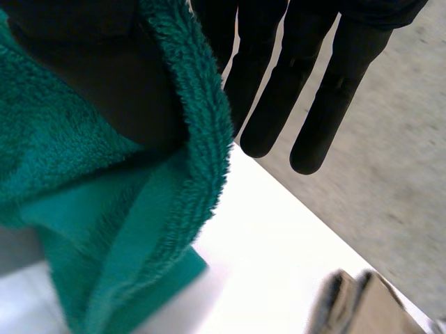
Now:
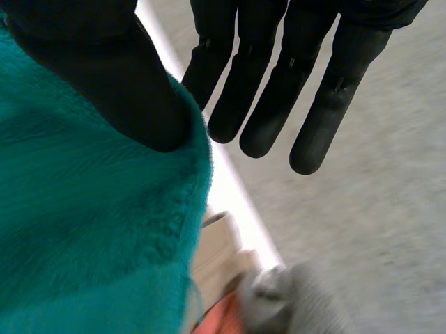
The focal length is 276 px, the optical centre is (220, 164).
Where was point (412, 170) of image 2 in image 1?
out of view
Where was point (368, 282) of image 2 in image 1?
out of view
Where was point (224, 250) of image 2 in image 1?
[393, 312]
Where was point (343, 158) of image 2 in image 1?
[441, 176]
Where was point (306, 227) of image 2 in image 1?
[433, 262]
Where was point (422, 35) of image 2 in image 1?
out of view
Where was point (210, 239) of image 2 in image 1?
[377, 303]
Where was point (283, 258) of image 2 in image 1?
[420, 305]
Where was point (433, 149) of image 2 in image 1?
out of view
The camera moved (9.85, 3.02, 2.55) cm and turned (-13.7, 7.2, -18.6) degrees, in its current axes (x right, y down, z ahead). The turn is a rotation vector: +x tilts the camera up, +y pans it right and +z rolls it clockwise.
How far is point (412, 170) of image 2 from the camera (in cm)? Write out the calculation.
In image 1: out of view, so can't triangulate
Estimated depth ≈ 49.8 cm
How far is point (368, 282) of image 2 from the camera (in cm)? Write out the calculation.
In image 1: out of view, so can't triangulate
Estimated depth ≈ 57.0 cm
